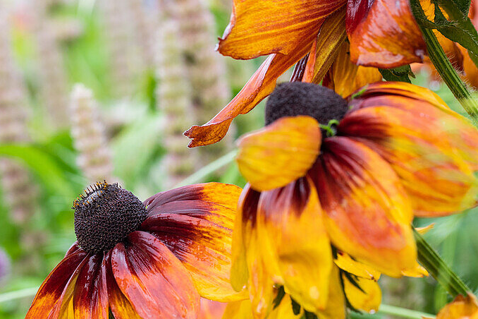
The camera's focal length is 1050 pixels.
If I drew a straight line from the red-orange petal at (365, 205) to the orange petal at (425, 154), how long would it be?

approx. 18 mm

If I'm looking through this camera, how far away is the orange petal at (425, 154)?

approx. 234 mm

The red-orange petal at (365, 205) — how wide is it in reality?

approx. 19 mm

